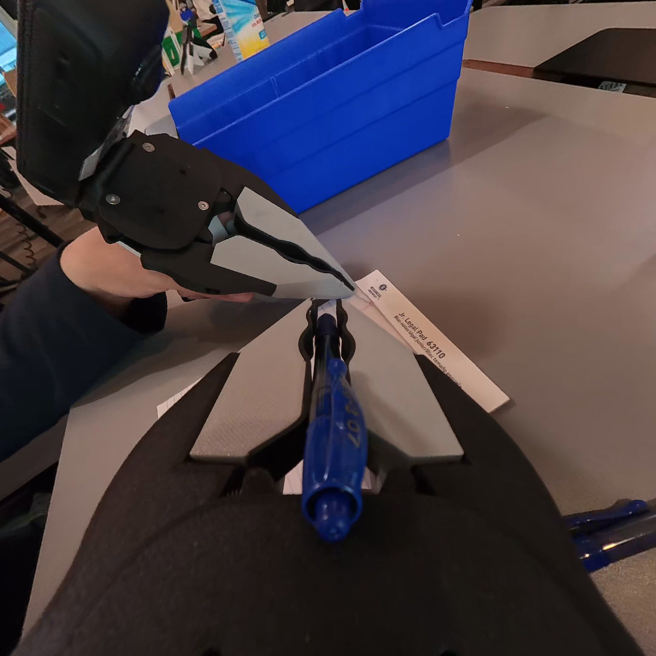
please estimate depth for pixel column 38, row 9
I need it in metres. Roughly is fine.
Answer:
Looks like 0.07 metres.
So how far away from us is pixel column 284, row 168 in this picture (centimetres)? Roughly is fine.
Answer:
Depth: 26 centimetres.
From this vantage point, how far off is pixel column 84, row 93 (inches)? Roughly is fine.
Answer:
Roughly 4 inches.
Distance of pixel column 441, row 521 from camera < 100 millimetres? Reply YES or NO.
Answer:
YES.
